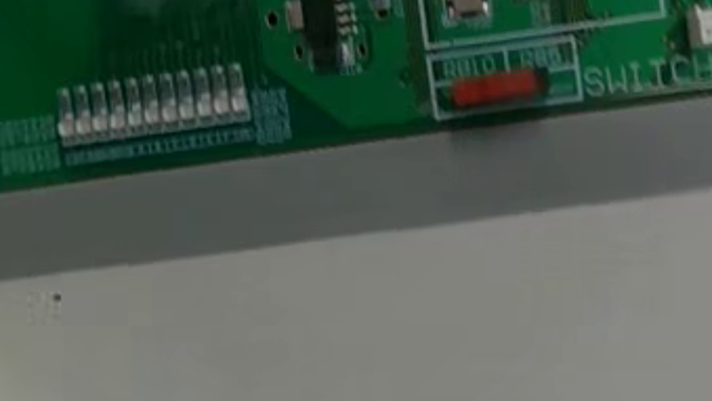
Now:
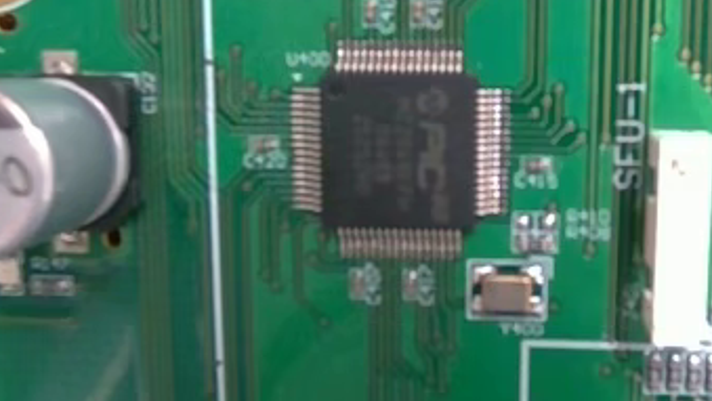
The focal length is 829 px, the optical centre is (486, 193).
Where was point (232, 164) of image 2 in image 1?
out of view
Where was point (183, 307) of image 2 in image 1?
out of view
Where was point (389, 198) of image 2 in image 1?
out of view
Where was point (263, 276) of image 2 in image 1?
out of view
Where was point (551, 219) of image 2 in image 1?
out of view
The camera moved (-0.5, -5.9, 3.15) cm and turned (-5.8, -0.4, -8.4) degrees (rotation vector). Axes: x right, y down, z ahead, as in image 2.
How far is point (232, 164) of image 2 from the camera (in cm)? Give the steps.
Same point in image 1: out of view, so can't triangulate
Depth ≈ 5.4 cm
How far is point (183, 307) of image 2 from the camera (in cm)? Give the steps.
Same point in image 1: out of view, so can't triangulate
Depth ≈ 5.5 cm
